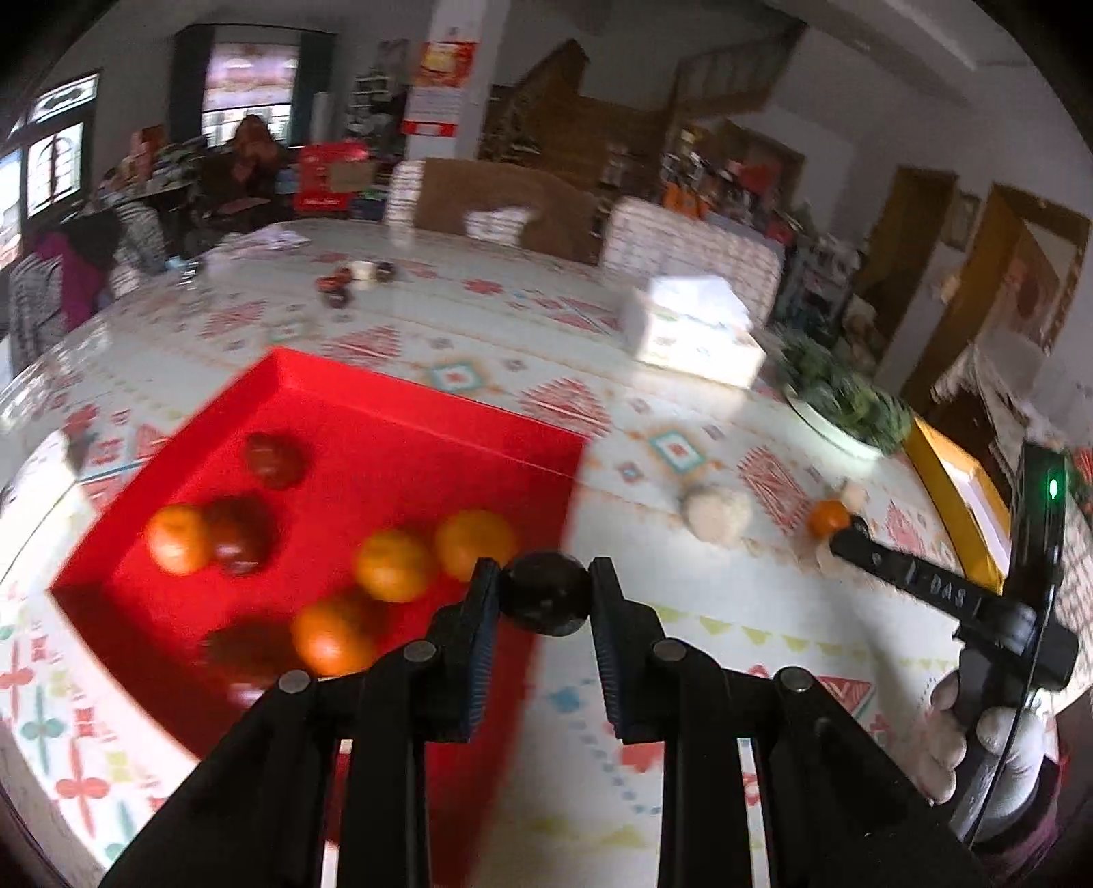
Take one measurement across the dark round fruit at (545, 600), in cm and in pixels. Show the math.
Physical span ~ 2.4 cm
Endpoints: (545, 550), (545, 635)
Span in pixels = 635 - 550 = 85 px
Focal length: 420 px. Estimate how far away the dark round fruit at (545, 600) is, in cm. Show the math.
Distance = focal length * physical span / span in pixels = 420 * 2.4 / 85 = 11.9 cm
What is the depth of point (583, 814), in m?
0.127
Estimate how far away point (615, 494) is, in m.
0.270
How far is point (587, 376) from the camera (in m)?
0.372
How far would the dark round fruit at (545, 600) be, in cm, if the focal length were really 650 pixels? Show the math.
Distance = focal length * physical span / span in pixels = 650 * 2.4 / 85 = 18.4 cm
